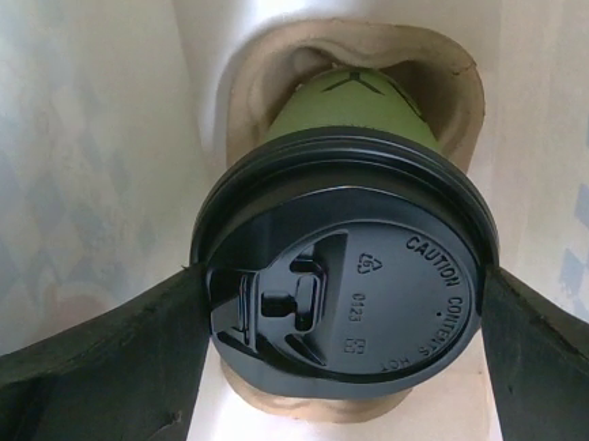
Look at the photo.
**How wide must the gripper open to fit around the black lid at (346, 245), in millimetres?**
74

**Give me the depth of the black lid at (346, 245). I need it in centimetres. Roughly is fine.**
13

